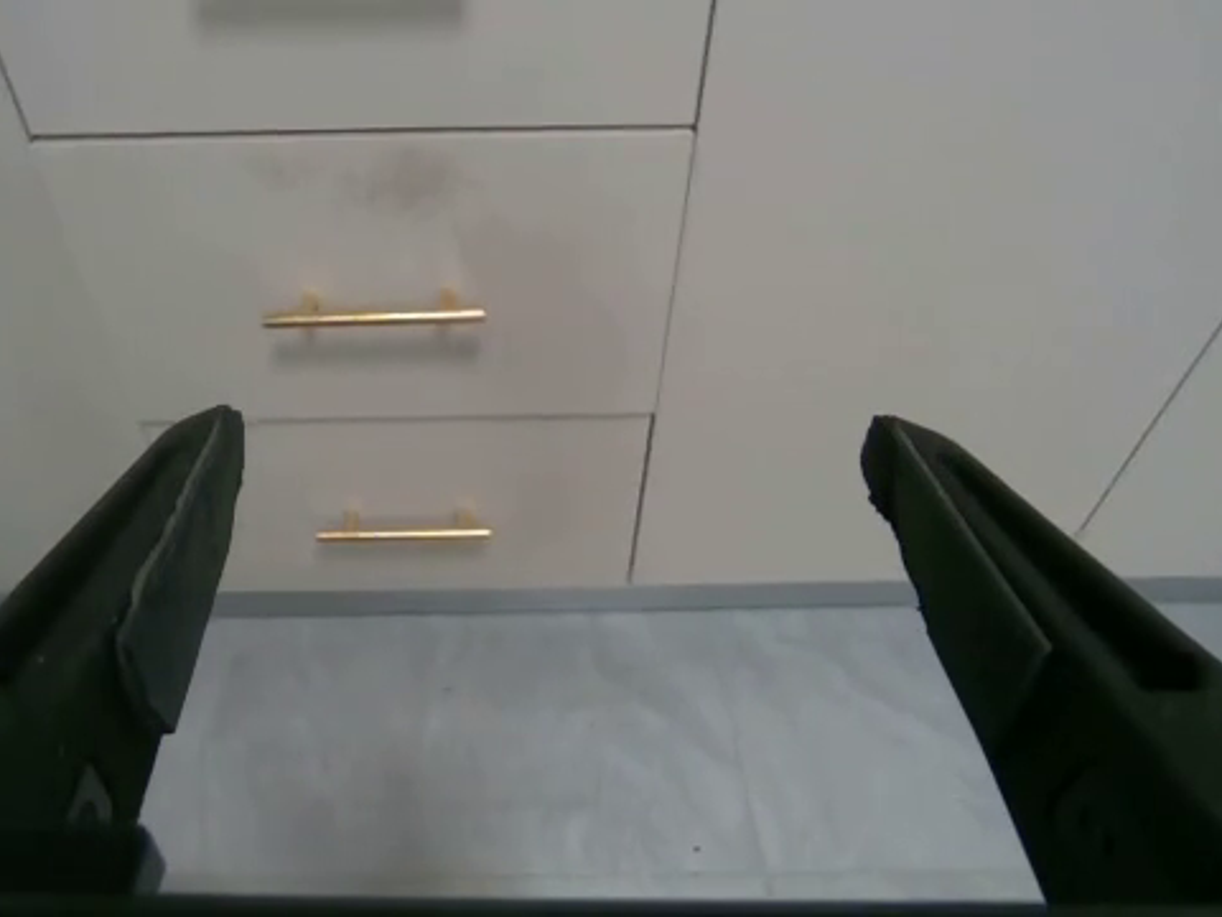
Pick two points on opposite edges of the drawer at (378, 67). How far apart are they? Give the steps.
Physical size: about 38.5 cm
Opposite edges: (6, 67), (701, 67)
Size in pixels = 701 - 6 = 695 px
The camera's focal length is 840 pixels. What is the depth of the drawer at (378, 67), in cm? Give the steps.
Distance = focal length * physical size / size in pixels = 840 * 38.5 / 695 = 46.5 cm
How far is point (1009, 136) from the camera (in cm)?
50.3
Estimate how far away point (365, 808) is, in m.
0.705
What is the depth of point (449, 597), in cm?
80.6
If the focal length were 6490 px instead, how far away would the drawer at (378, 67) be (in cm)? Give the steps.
Distance = focal length * physical size / size in pixels = 6490 * 38.5 / 695 = 359.5 cm
